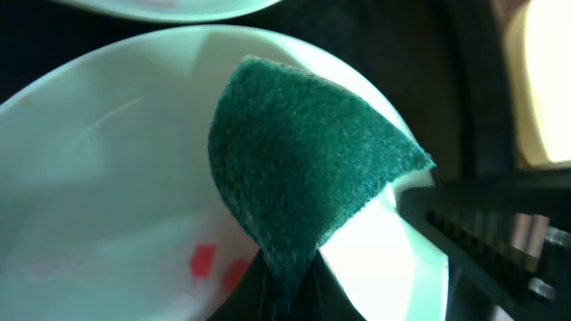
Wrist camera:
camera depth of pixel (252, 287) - 2.6 in
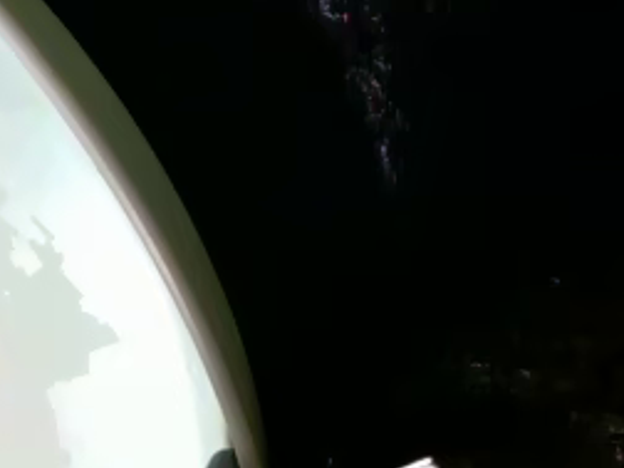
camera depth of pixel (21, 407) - 4.0 in
